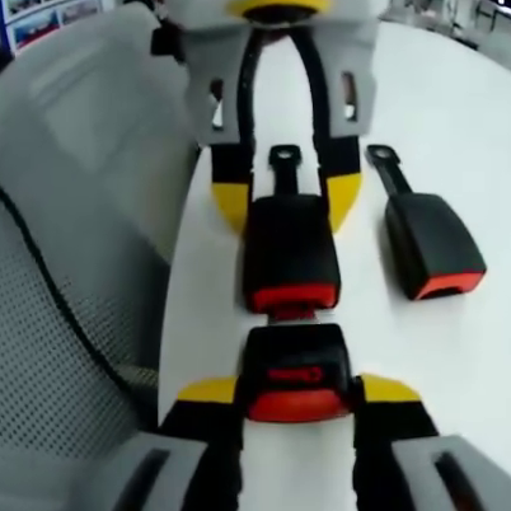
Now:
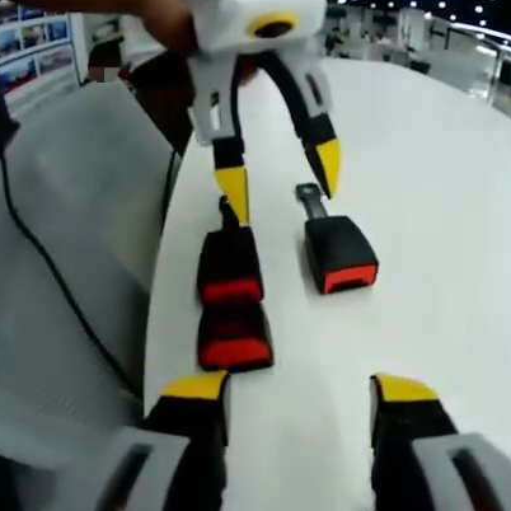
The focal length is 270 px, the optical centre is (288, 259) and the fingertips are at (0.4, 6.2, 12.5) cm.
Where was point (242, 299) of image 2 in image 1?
[307, 302]
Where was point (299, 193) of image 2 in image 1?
[371, 156]
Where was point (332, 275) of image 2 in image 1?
[436, 279]
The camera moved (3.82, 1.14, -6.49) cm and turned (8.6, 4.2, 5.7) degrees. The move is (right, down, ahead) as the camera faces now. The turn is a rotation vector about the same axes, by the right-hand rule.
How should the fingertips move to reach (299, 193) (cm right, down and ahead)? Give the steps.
In image 1: (371, 156)
Lens distortion: too large to triangulate
Depth: about 30.1 cm
Right of the camera: about 1.3 cm
Down from the camera: about -7.5 cm
Offset = (right, down, depth) - fingertips = (1.3, -7.5, 30.1) - (0.4, 6.2, 12.5) = (0.9, -13.7, 17.6) cm
Between the fingers? no
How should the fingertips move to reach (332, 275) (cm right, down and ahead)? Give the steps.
In image 1: (436, 279)
Lens distortion: too large to triangulate
Depth: about 20.0 cm
Right of the camera = (x - centre x) * depth / focal length = (332 - 288) * 20.0 / 270 = 3.3 cm
Down from the camera = (y - centre y) * depth / focal length = (275 - 259) * 20.0 / 270 = 1.2 cm
Offset = (right, down, depth) - fingertips = (3.3, 1.2, 20.0) - (0.4, 6.2, 12.5) = (2.9, -5.0, 7.5) cm
Between the fingers? no
